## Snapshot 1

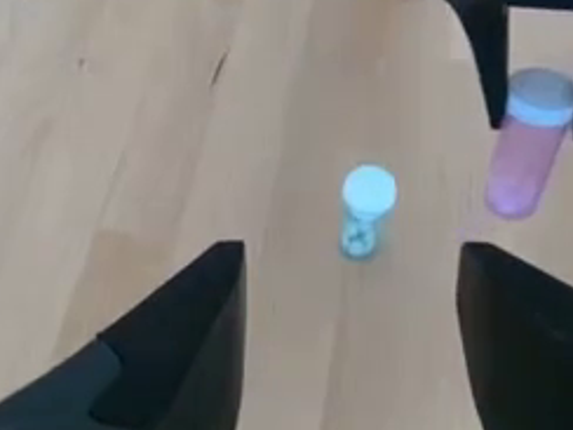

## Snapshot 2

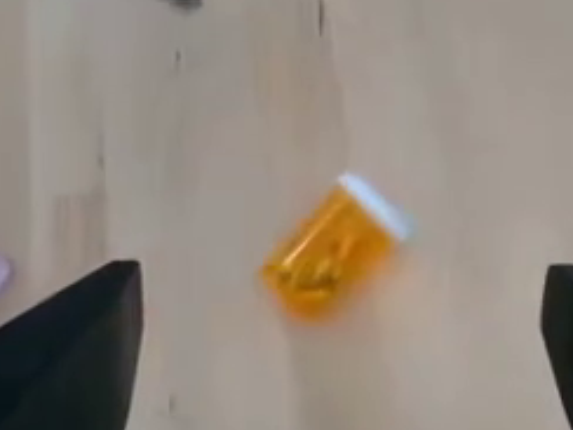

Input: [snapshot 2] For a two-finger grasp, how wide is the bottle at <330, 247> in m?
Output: 0.046 m.
